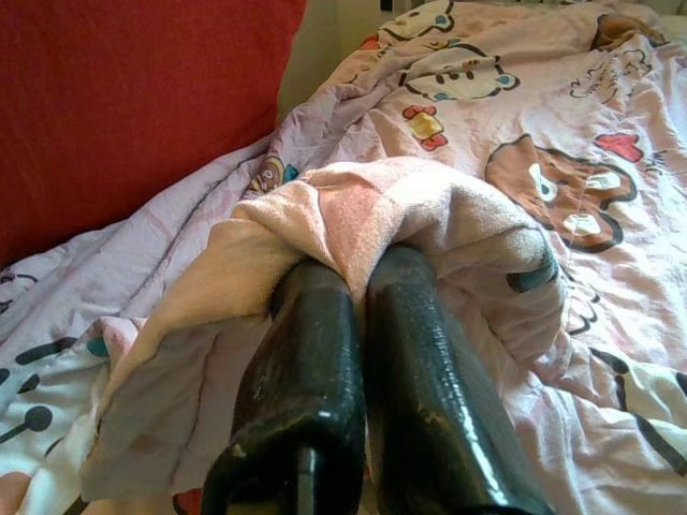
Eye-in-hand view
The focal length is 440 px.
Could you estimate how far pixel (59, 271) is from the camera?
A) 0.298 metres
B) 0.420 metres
B
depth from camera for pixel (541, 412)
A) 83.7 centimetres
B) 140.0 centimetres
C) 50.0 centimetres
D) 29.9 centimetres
D
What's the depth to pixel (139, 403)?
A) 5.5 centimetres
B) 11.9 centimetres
B
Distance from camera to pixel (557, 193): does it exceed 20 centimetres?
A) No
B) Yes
B
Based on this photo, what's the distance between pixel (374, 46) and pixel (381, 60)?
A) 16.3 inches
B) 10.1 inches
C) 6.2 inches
C
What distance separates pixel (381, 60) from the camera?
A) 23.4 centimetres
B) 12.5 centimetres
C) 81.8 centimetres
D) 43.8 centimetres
C
